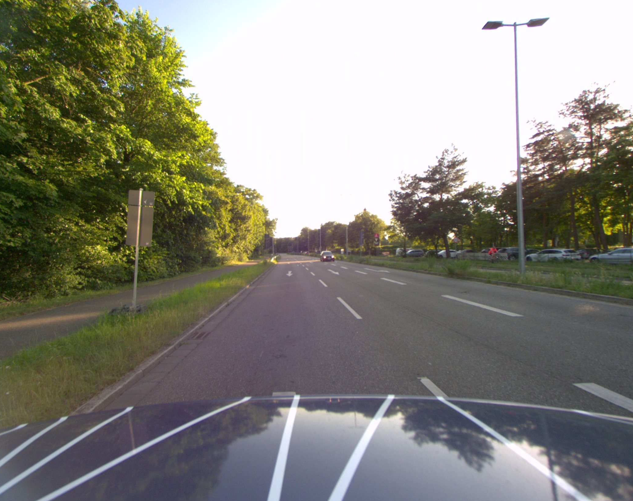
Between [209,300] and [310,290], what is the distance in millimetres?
4686

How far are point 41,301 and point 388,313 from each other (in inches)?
413

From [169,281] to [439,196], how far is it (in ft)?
118

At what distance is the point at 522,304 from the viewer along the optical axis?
8.28 metres

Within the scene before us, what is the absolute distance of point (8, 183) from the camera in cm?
735

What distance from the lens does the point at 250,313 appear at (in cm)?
781

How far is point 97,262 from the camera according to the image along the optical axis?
33.3 ft

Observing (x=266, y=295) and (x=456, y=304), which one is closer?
(x=456, y=304)

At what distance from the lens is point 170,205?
1375cm

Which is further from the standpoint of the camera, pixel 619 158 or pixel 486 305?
pixel 619 158

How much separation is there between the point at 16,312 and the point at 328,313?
8.41 meters

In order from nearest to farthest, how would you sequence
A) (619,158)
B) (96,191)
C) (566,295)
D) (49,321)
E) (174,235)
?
(49,321)
(566,295)
(96,191)
(174,235)
(619,158)

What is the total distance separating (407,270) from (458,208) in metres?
22.6

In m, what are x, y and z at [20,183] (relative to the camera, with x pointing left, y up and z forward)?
(8.37, 1.89, 7.33)

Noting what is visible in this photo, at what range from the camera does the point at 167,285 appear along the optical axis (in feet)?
43.5

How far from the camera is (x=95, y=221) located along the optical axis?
10247 millimetres

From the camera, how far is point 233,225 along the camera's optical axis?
3097 centimetres

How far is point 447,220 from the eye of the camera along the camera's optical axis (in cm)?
3565

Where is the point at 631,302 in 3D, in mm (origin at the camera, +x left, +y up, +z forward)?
(-7551, -1260, 7268)

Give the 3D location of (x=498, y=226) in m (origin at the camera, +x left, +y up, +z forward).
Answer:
(-31.00, 4.00, 50.23)

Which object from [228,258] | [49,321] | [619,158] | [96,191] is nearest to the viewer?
[49,321]

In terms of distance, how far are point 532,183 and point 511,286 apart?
135 feet
